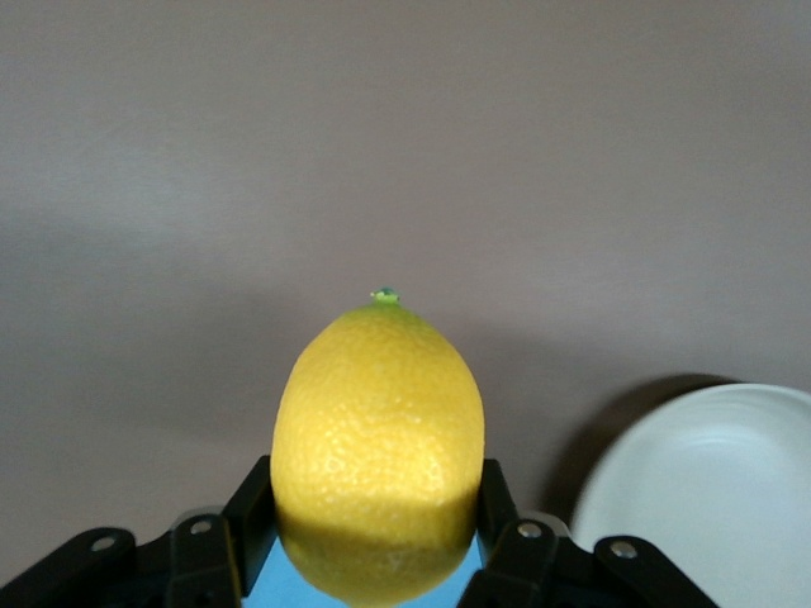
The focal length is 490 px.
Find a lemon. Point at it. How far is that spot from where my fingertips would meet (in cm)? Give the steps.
Where the fingertips would meet: pixel (378, 495), depth ≈ 16.4 cm
Lemon: pixel (378, 450), depth ≈ 11.1 cm
Ahead = object depth - fingertip depth = 11.1 - 16.4 = -5.3 cm
Right of the fingertips ≈ 0.3 cm
Down from the fingertips ≈ -3.0 cm
Distance = √(ahead² + right² + down²) = √((-5.3)² + 0.3² + (-3.0)²) = 6.1 cm
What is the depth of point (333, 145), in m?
0.273
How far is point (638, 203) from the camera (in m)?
0.285
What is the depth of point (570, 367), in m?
0.289
